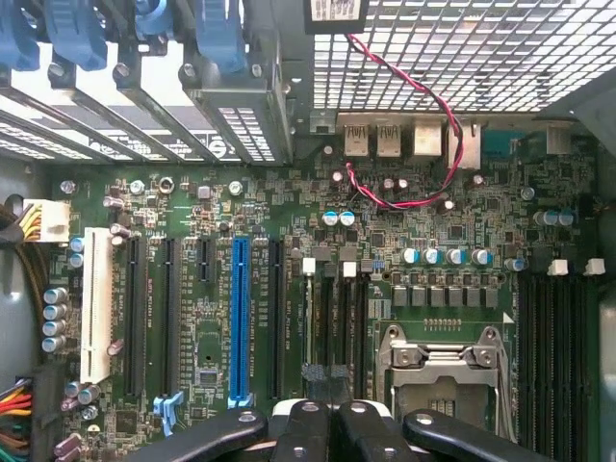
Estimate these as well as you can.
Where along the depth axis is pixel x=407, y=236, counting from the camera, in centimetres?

22.2 centimetres

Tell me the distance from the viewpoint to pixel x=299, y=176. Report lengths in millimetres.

224 millimetres

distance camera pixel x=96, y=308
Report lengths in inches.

8.3 inches

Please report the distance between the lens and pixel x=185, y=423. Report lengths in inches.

8.7 inches

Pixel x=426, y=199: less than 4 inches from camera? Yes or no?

no

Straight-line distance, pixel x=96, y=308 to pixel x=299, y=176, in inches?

5.4 inches

